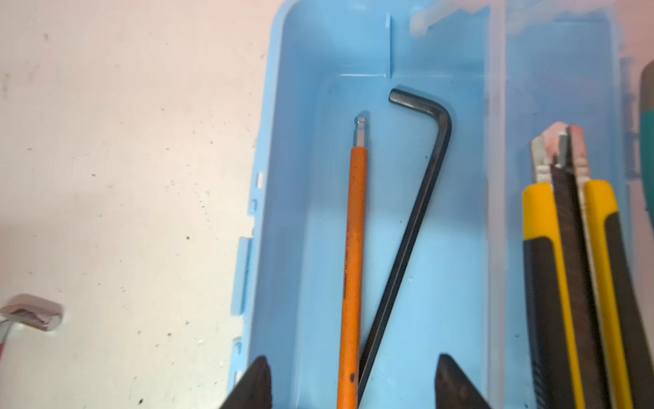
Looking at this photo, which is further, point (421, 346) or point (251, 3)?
point (251, 3)

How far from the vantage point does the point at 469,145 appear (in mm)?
199

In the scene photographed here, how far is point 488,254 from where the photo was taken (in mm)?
188

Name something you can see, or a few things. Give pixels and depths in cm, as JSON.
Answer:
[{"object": "case", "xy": [299, 52], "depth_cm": 17.8}]

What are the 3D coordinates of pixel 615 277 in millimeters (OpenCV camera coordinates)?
(97, 23, 103)

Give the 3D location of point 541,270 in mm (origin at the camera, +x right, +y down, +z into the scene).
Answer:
(75, 21, 108)

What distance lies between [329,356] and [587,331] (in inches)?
5.51

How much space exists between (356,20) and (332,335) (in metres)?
0.175

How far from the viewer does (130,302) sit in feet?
0.781

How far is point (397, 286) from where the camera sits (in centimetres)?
19.8

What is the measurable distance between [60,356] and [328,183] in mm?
222

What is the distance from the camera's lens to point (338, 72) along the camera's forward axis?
22.0 centimetres

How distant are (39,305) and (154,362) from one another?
10.2 centimetres

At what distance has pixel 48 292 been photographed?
25.3 cm

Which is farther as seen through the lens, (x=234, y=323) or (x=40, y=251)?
(x=40, y=251)

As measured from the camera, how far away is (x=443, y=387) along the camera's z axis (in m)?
0.084

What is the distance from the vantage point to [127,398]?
230mm

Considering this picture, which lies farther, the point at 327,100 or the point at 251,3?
the point at 251,3
